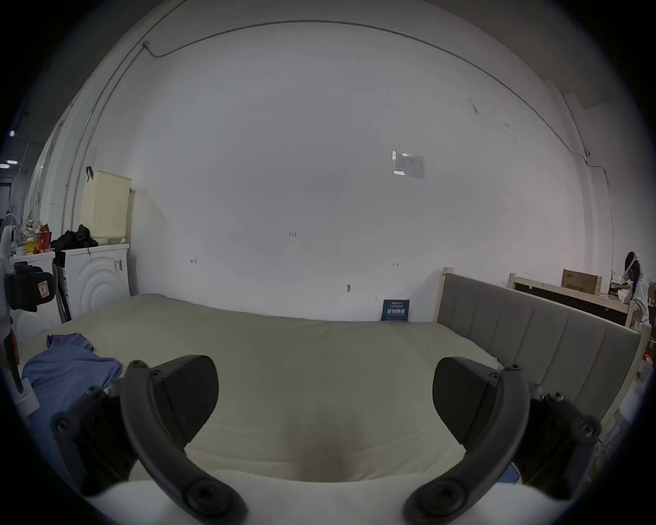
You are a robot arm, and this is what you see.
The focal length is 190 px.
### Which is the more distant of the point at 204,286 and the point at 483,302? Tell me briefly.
The point at 204,286, by depth.

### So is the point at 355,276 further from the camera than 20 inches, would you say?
Yep.

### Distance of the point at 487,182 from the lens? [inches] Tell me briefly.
I'd estimate 42.7 inches.

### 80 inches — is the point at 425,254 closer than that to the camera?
Yep.

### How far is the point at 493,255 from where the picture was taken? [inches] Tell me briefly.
The camera is 45.1 inches from the point at 493,255.

